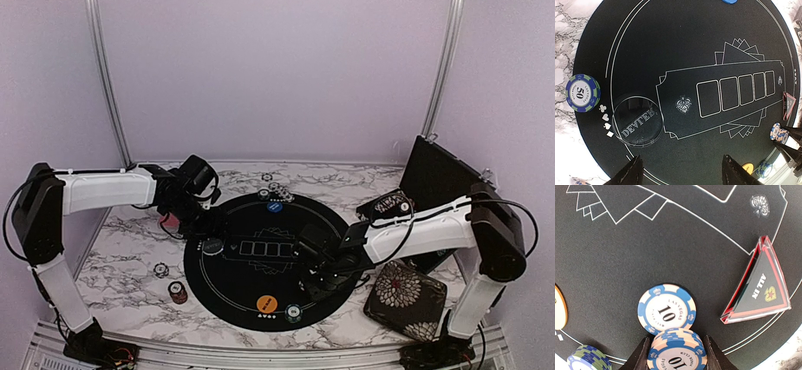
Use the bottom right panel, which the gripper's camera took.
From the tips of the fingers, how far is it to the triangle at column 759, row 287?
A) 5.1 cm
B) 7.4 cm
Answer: B) 7.4 cm
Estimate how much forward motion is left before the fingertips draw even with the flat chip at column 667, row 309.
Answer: 0.7 cm
